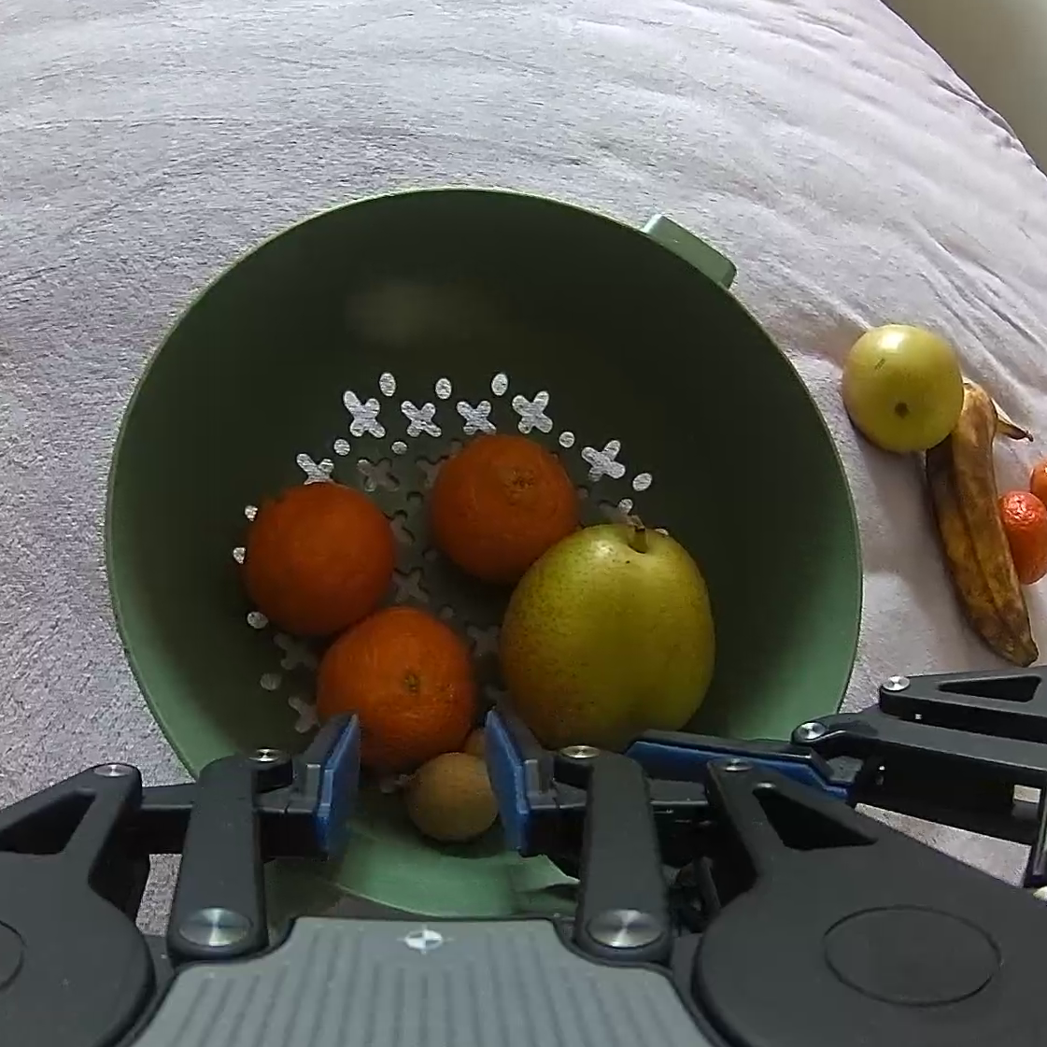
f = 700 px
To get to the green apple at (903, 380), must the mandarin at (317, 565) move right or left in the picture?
right

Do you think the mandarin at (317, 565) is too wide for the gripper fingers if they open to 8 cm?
No

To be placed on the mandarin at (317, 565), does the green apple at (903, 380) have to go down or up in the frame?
down

